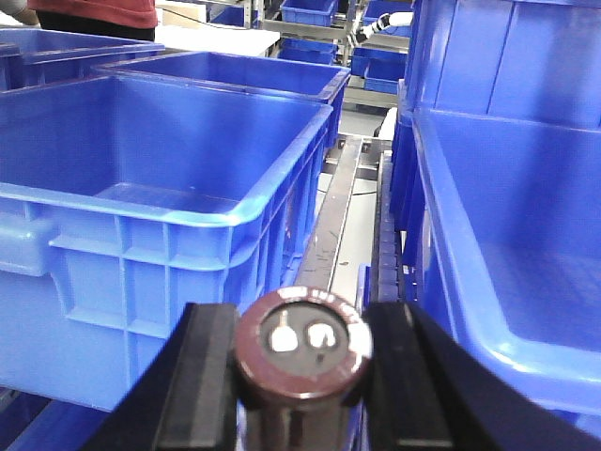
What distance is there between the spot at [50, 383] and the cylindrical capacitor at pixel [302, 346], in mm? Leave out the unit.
291

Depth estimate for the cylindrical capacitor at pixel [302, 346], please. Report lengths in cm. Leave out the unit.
9.2

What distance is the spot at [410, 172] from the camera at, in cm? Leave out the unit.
60.7

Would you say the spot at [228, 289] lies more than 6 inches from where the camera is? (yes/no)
Yes.

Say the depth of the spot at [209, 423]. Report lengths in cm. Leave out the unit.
7.3

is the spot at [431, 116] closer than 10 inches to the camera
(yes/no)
No.

